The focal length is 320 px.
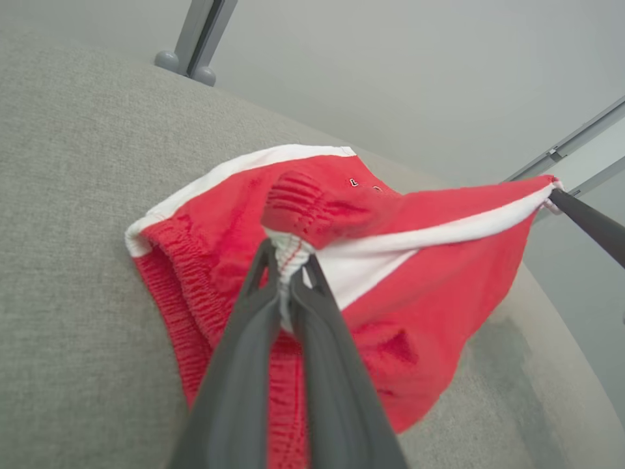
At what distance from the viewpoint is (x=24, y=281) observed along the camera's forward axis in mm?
120

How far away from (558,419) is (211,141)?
41.9cm

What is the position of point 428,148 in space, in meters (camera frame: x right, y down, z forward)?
(0.318, -0.236, 0.888)

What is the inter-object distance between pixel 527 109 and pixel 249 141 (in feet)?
2.877

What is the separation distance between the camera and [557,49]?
27.65 inches

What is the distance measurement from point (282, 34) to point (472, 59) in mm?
418

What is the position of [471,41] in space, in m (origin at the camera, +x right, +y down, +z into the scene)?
(0.321, -0.391, 0.640)

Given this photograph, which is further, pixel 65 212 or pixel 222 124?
pixel 222 124

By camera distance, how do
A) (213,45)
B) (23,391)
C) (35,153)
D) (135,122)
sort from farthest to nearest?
(213,45) → (135,122) → (35,153) → (23,391)

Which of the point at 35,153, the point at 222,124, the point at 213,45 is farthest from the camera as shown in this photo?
the point at 213,45

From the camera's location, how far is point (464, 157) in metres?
0.955

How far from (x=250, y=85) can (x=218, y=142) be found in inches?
16.72

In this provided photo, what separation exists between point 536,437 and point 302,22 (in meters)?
0.635

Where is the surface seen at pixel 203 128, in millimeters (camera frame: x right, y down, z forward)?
(-87, -85, 247)

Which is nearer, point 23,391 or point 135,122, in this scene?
point 23,391

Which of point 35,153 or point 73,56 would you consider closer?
point 35,153

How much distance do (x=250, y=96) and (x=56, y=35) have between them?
426 millimetres

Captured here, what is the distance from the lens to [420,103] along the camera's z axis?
74.6cm

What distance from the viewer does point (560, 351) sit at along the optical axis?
0.411 meters

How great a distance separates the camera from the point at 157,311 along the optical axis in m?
0.146

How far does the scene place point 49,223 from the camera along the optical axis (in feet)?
0.452

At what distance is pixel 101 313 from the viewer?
13.1cm

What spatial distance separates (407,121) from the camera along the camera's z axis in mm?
782
